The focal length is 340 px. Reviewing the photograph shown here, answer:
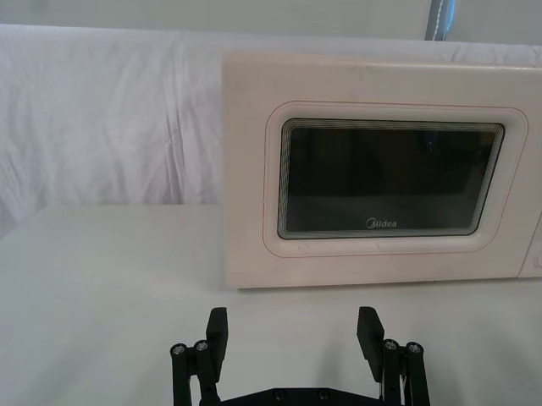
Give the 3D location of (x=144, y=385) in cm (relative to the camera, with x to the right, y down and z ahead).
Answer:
(-11.0, 15.5, 28.3)

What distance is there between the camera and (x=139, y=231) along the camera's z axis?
0.526 meters

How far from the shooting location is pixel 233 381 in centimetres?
28.4

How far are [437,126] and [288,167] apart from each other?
0.150 meters

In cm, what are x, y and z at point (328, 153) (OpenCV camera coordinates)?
(5.2, -4.8, 32.1)

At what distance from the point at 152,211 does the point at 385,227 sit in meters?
0.412

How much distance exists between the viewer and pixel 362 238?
1.204ft

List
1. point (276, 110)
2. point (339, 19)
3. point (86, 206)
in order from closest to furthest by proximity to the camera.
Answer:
point (276, 110), point (86, 206), point (339, 19)

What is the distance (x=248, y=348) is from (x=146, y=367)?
3.66 inches

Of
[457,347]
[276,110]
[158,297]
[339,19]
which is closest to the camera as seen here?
[276,110]

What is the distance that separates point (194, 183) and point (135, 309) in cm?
34.5

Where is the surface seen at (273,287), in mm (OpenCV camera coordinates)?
(-1, 92, 371)

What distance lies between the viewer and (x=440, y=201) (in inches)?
14.21

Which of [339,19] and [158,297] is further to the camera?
[339,19]

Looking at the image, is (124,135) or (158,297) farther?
(124,135)

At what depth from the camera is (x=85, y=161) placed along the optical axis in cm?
63.9

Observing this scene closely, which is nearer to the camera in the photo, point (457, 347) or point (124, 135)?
point (457, 347)

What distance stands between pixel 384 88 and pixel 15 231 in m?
0.558

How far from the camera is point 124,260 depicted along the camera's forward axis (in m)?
0.451

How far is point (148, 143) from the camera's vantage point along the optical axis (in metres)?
0.641

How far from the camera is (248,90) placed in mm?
282

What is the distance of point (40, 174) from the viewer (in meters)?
0.637

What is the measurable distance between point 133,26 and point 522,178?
2.806 feet
